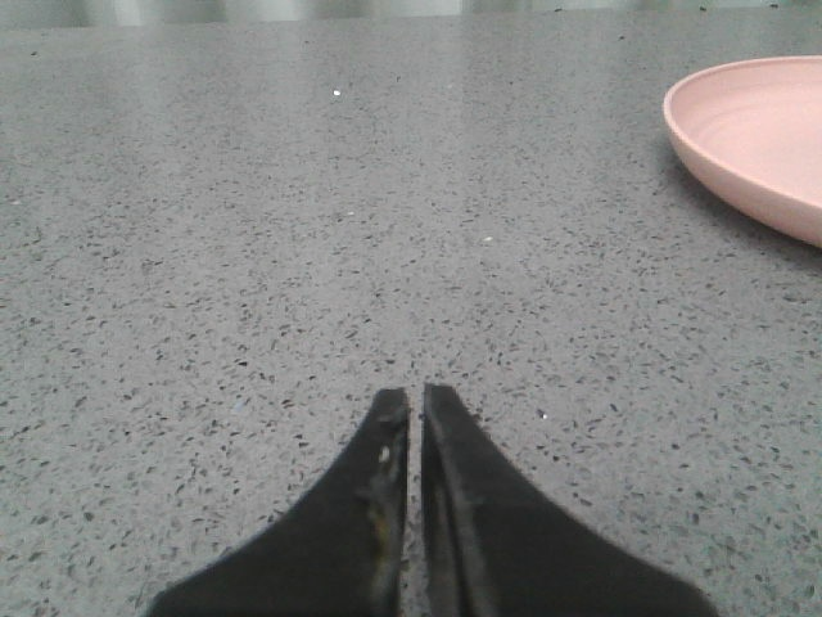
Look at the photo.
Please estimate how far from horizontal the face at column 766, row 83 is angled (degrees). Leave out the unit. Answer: 52
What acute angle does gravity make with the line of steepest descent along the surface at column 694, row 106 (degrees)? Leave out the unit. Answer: 34
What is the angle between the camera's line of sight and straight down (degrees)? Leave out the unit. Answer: 53
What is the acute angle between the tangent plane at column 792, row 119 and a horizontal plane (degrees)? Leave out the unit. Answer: 15
